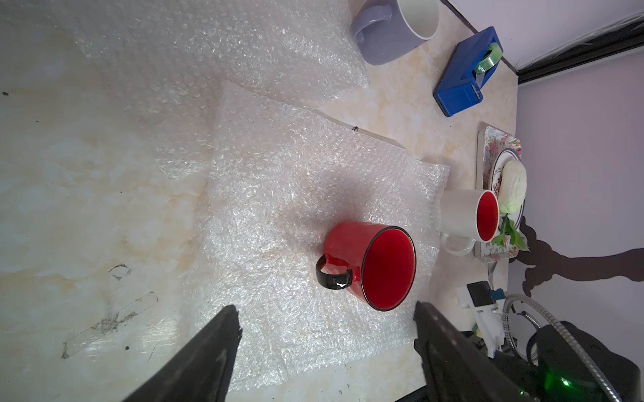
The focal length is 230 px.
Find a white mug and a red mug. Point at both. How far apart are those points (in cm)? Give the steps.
White mug: at (468, 207), depth ≈ 37.2 cm
Red mug: at (359, 268), depth ≈ 23.5 cm
Offset in the image plane ≈ 20.9 cm
Depth offset = 37.2 - 23.5 = 13.7 cm
Distance = √(offset in the image plane² + depth offset²) = √(20.9² + 13.7²) = 25.0 cm
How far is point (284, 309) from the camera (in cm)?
27.4
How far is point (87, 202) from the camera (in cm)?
18.5
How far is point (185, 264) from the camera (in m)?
0.22
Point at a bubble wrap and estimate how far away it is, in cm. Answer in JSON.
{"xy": [300, 175], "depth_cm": 28.3}
